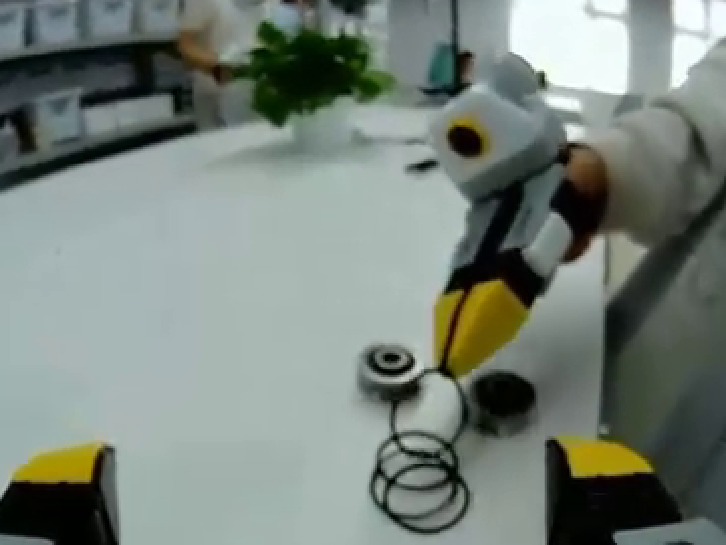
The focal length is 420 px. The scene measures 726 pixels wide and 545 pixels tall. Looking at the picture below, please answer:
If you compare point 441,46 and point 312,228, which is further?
point 441,46

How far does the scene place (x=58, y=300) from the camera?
0.34 m

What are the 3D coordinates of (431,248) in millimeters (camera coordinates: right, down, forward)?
(75, -26, 457)

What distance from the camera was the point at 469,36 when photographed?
15.288 ft

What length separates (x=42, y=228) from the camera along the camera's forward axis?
1.690ft

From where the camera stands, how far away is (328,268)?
0.41 metres

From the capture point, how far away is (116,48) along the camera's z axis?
6.788ft

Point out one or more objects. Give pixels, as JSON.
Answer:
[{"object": "rings", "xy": [419, 482]}]

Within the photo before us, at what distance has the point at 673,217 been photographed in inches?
10.07

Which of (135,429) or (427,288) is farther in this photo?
(427,288)

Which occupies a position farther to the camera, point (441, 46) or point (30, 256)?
point (441, 46)

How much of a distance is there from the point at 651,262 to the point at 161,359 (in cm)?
41.6

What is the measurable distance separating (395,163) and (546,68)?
4710mm

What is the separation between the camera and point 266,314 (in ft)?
1.11

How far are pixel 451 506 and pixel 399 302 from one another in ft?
0.65

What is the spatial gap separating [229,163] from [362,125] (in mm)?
547

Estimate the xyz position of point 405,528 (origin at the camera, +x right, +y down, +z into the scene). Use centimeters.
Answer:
(2.3, 12.1, 17.4)

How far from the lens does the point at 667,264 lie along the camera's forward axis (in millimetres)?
298
